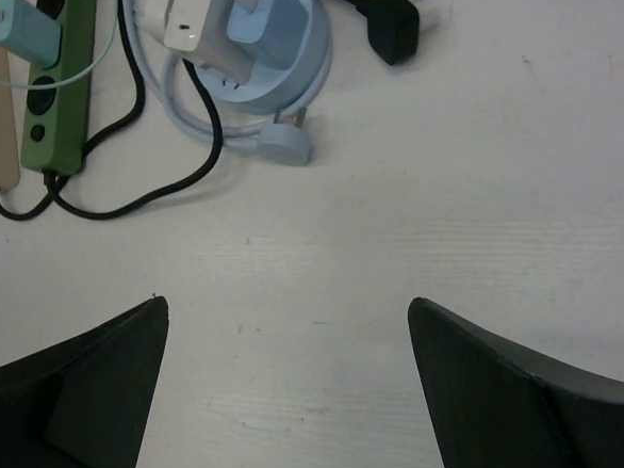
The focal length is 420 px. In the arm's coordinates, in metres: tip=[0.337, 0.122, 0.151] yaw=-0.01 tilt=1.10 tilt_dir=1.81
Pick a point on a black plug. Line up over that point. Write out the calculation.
Black plug: at (390, 28)
Spot straight below the gripper: (378, 318)
Gap right in the picture ~ 0.023 m
Gap up in the picture ~ 0.171 m
Picture right, in the arm's axes = (cos(yaw), sin(yaw)) = (cos(-0.01), sin(-0.01)) = (1.000, -0.010)
Picture up, in the arm's axes = (-sin(yaw), cos(yaw)) = (0.010, 1.000)
Move = gap right * picture right + gap up * picture up = 0.023 * (1.000, -0.010) + 0.171 * (0.010, 1.000) = (0.025, 0.171) m
New position = tip + move = (0.337, 0.122) + (0.025, 0.171) = (0.362, 0.293) m
Distance to move = sqrt(0.025**2 + 0.171**2) = 0.173 m
Lined up to begin with (within 0.02 m)? 0.173 >= 0.02, so no
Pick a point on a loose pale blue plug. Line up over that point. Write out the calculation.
Loose pale blue plug: at (289, 144)
Spot straight below the gripper: (378, 318)
Gap right in the picture ~ -0.046 m
Gap up in the picture ~ 0.111 m
Picture right, in the arm's axes = (cos(yaw), sin(yaw)) = (cos(-0.01), sin(-0.01)) = (1.000, -0.010)
Picture up, in the arm's axes = (-sin(yaw), cos(yaw)) = (0.010, 1.000)
Move = gap right * picture right + gap up * picture up = -0.046 * (1.000, -0.010) + 0.111 * (0.010, 1.000) = (-0.045, 0.111) m
New position = tip + move = (0.337, 0.122) + (-0.045, 0.111) = (0.292, 0.233) m
Distance to move = sqrt((-0.045)**2 + 0.111**2) = 0.120 m
Lined up to begin with (within 0.02 m)? 0.120 >= 0.02, so no
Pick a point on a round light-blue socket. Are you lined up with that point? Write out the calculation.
Round light-blue socket: at (299, 60)
Spot straight below the gripper: (378, 318)
Gap right in the picture ~ -0.037 m
Gap up in the picture ~ 0.167 m
Picture right, in the arm's axes = (cos(yaw), sin(yaw)) = (cos(-0.01), sin(-0.01)) = (1.000, -0.010)
Picture up, in the arm's axes = (-sin(yaw), cos(yaw)) = (0.010, 1.000)
Move = gap right * picture right + gap up * picture up = -0.037 * (1.000, -0.010) + 0.167 * (0.010, 1.000) = (-0.035, 0.167) m
New position = tip + move = (0.337, 0.122) + (-0.035, 0.167) = (0.302, 0.289) m
Distance to move = sqrt((-0.035)**2 + 0.167**2) = 0.171 m
Lined up (within 0.02 m)? 0.171 >= 0.02, so no
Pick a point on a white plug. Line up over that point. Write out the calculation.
White plug: at (192, 21)
Spot straight below the gripper: (378, 318)
Gap right in the picture ~ -0.080 m
Gap up in the picture ~ 0.168 m
Picture right, in the arm's axes = (cos(yaw), sin(yaw)) = (cos(-0.01), sin(-0.01)) = (1.000, -0.010)
Picture up, in the arm's axes = (-sin(yaw), cos(yaw)) = (0.010, 1.000)
Move = gap right * picture right + gap up * picture up = -0.080 * (1.000, -0.010) + 0.168 * (0.010, 1.000) = (-0.078, 0.169) m
New position = tip + move = (0.337, 0.122) + (-0.078, 0.169) = (0.259, 0.291) m
Distance to move = sqrt((-0.078)**2 + 0.169**2) = 0.186 m
Lined up to begin with (within 0.02 m)? 0.186 >= 0.02, so no
